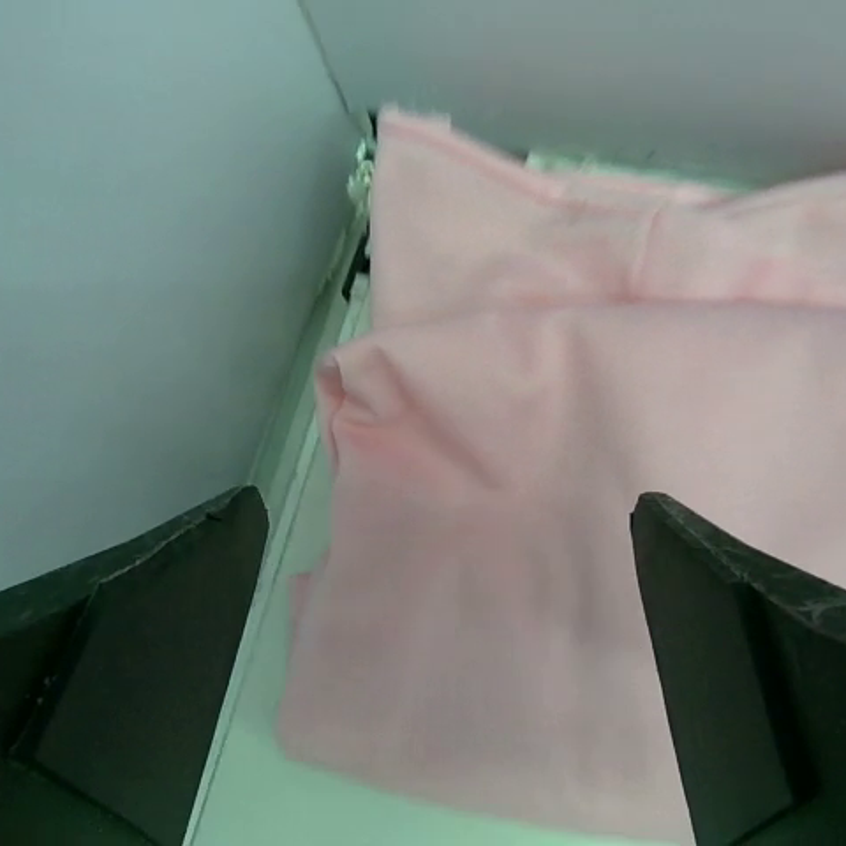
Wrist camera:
Taken left-right from the claw, the pink cloth at (735,356) is located 3.6 in right.
